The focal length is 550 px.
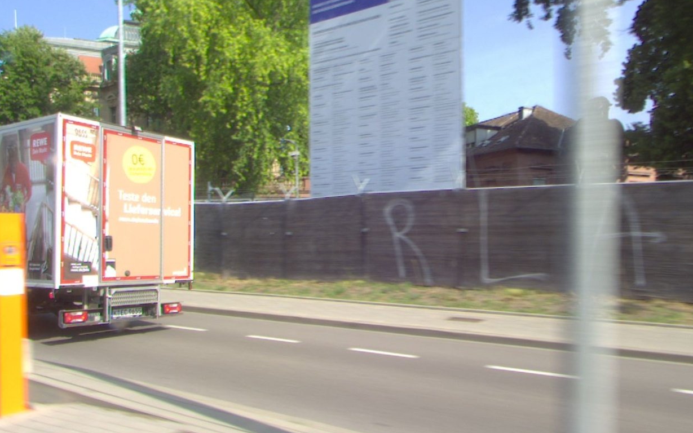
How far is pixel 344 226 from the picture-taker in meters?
13.6

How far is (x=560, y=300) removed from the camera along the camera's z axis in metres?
10.0

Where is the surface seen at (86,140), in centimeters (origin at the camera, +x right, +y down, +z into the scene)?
(-344, -97, 779)

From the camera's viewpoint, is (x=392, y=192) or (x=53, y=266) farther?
(x=392, y=192)

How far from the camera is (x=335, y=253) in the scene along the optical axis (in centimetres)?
1377

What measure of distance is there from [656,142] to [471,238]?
21.9 meters

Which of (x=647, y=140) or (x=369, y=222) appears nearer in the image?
(x=369, y=222)

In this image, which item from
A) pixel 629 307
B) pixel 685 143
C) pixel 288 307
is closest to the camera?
pixel 629 307

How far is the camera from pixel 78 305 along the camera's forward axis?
8430 mm

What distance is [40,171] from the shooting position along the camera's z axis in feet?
26.0

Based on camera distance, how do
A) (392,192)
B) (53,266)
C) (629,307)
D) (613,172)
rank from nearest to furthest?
1. (613,172)
2. (53,266)
3. (629,307)
4. (392,192)

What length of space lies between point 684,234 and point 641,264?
0.85 m

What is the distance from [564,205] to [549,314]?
94.6 inches

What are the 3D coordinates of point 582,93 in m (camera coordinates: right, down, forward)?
(1.01, -0.51, 2.32)

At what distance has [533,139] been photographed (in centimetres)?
3698

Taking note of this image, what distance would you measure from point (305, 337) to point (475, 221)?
4924 mm

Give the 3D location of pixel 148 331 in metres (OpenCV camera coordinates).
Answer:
(-3.10, 1.75, 8.95)

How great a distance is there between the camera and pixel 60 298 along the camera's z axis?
8739 millimetres

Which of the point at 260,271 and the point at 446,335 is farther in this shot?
the point at 260,271

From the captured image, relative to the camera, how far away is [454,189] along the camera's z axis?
45.3 ft

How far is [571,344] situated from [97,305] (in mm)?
7471

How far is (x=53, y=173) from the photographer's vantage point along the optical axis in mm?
7739

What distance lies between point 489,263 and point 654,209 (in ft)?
10.8
